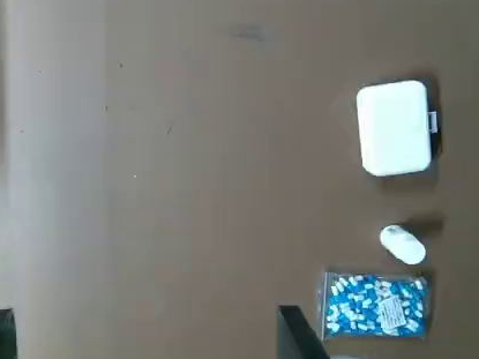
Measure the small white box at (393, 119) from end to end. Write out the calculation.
Real size ≈ 10.5 cm
Edge pixels: (390, 83), (399, 173)
Size in pixels = √((399 - 390)² + (173 - 83)²) = 90 px
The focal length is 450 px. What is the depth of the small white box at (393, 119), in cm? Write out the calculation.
Depth = focal length · real size / size in pixels = 450 · 10.5 / 90 = 52.5 cm
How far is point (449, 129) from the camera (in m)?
0.550
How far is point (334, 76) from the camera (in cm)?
54.7
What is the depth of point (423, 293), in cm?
57.4
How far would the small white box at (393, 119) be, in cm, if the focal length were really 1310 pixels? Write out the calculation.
Depth = focal length · real size / size in pixels = 1310 · 10.5 / 90 = 152.8 cm
